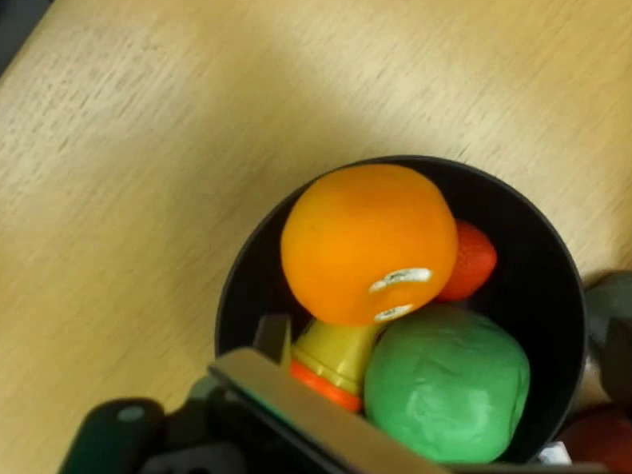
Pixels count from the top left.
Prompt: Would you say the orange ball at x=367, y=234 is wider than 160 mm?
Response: no

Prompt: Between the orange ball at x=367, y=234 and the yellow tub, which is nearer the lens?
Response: the orange ball

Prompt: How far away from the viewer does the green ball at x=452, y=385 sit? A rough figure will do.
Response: 261 mm

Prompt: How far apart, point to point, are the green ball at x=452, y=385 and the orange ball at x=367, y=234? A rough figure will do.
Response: 87 mm

